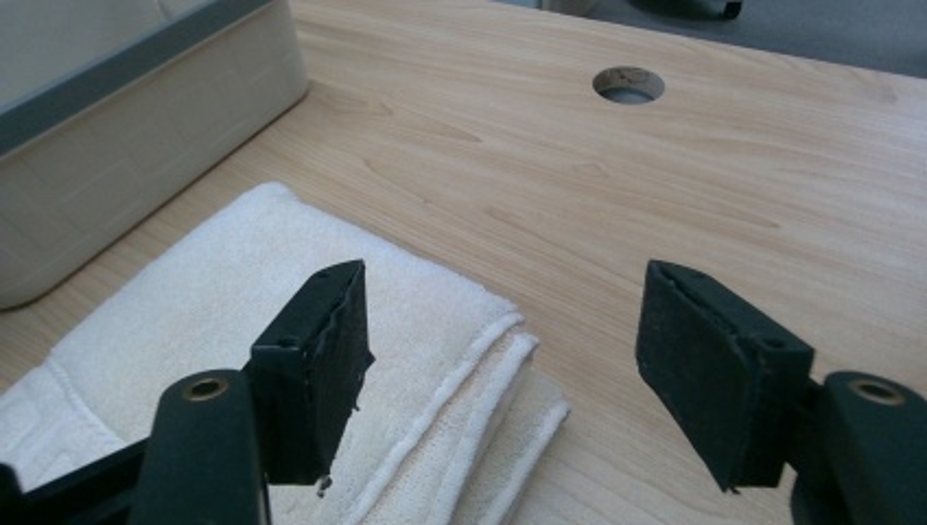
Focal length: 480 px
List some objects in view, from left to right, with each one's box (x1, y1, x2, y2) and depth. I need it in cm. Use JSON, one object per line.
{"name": "white folded towel", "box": [0, 184, 566, 523], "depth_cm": 15.9}
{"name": "beige plastic basket", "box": [0, 0, 308, 308], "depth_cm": 23.6}

